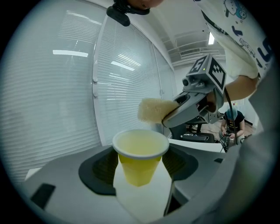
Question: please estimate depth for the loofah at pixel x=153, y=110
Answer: about 0.114 meters

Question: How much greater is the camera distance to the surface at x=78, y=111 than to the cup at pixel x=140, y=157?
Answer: about 0.234 meters

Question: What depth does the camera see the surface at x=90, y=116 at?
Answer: about 0.351 meters

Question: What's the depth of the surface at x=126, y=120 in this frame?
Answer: about 0.576 meters

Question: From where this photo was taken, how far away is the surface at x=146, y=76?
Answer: about 0.806 meters

